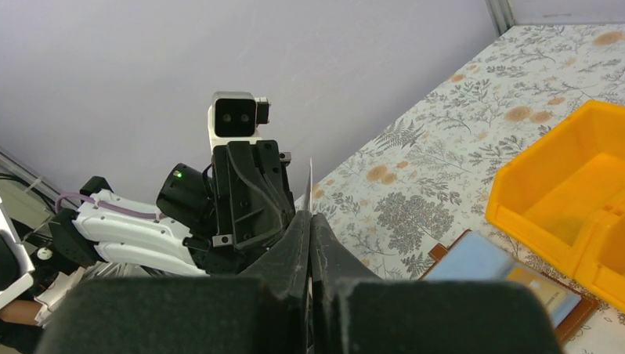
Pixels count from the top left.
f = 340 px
[INFO] camera depth of the spot at pixel (520,91) (centimeters): 60.2
[INFO] estimated depth of the spot at pixel (455,119) (centimeters): 65.6
[INFO] distance from camera to the card holder seen at (575,322) (centimeters): 31.7
[INFO] depth reading for the spot at pixel (134,164) (centimeters): 70.5
[INFO] the spot at pixel (480,17) depth (from camera) (centimeters): 80.0
